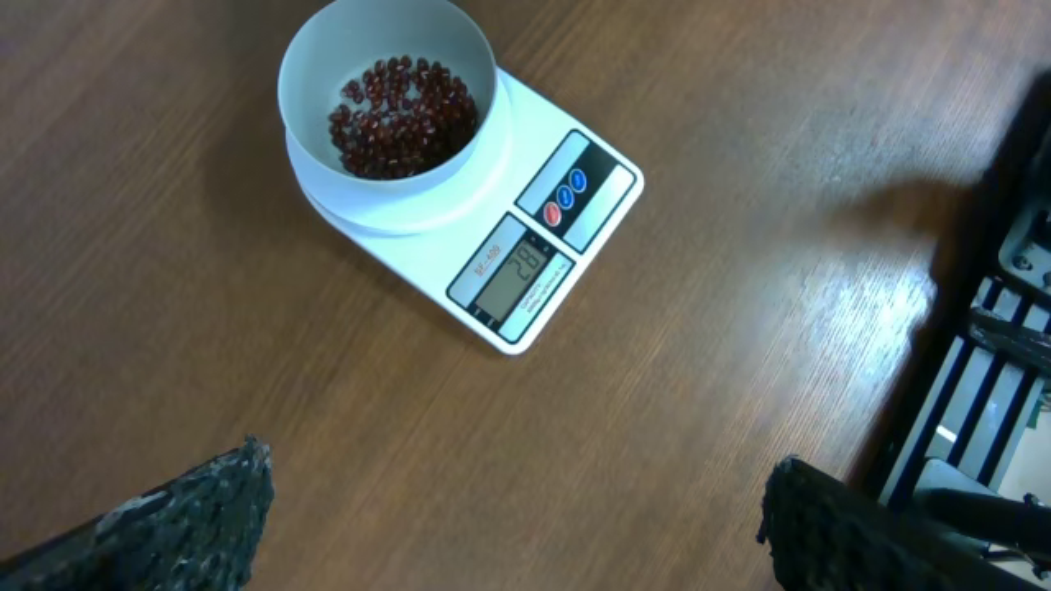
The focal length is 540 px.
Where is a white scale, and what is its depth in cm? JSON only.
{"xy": [495, 253], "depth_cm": 34.1}
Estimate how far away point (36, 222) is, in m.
0.362
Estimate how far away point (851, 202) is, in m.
0.376
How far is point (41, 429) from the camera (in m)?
0.334
